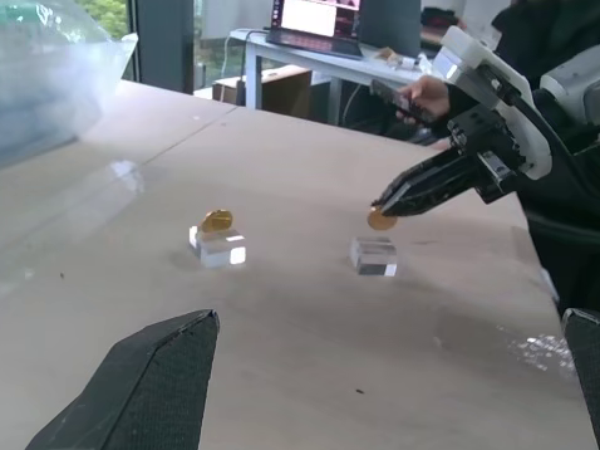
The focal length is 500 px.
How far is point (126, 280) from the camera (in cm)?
31.5
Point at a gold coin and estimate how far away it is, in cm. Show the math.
Pixel: (219, 220)
Opposite edges: (200, 222), (233, 219)
Span in the image = √((233 - 200)² + (222 - 219)²) = 33 px
Real span ≈ 2.2 cm
Depth = focal length × real span / span in the image = 500 × 2.2 / 33 = 33.3 cm
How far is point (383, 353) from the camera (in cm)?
29.3
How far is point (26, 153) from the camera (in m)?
0.458
